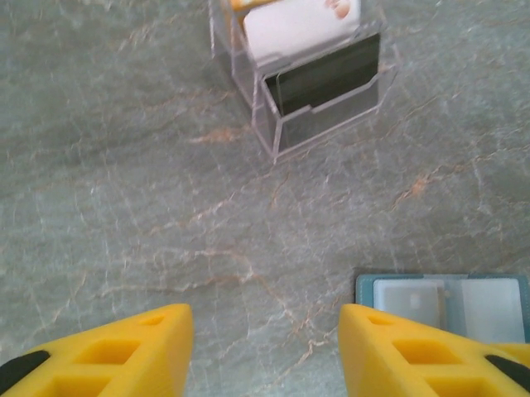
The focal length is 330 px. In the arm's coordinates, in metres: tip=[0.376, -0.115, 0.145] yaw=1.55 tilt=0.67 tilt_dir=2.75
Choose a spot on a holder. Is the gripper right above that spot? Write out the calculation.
Holder: pixel (443, 306)
Going straight down, the gripper lands at: (214, 282)
Gap right in the picture: about 0.172 m
Gap up in the picture: about -0.022 m
Picture right, in the arm's axes = (cos(yaw), sin(yaw)) = (cos(1.55), sin(1.55)) = (0.021, 1.000)
Picture up, in the arm's axes = (-sin(yaw), cos(yaw)) = (-1.000, 0.021)
Move = gap right * picture right + gap up * picture up = 0.172 * (0.021, 1.000) + (-0.022) * (-1.000, 0.021) = (0.026, 0.172) m
New position = tip + move = (0.376, -0.115) + (0.026, 0.172) = (0.402, 0.057) m
Distance to move = sqrt(0.026^2 + 0.172^2) = 0.174 m
Lined up (within 0.02 m)? 0.174 >= 0.02, so no
